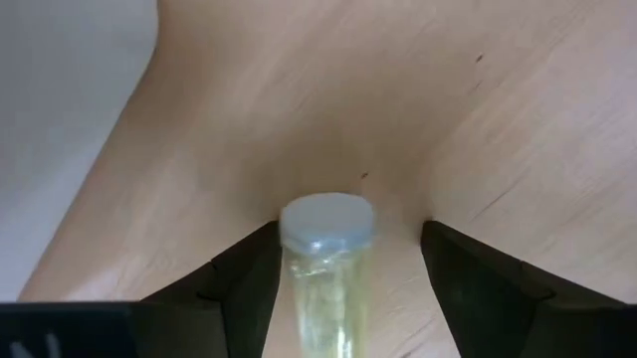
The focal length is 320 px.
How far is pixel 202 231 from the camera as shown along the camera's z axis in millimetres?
109

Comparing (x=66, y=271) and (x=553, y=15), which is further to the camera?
(x=66, y=271)

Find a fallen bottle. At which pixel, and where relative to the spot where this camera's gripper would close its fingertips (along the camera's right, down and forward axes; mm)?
[325, 261], offset (-9, 6, -8)

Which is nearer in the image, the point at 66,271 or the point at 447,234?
the point at 447,234

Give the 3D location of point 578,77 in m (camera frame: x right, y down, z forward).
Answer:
(0.073, -0.030, 0.090)

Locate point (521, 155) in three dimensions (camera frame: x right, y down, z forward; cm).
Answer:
(6.1, -0.8, 9.8)

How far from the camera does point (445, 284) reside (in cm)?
8.6

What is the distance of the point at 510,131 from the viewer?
9.6 cm

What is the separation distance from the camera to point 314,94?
0.094 metres

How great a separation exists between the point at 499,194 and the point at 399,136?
0.038 meters

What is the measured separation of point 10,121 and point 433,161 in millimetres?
131

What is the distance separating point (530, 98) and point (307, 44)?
0.066 meters

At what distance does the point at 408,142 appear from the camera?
0.097 metres

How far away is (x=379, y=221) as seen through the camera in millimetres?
106

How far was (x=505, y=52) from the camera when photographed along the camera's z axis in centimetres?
8.9

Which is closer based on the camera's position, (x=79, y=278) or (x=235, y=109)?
(x=235, y=109)

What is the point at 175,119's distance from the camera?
97 millimetres

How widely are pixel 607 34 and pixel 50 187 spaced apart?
6.83 inches
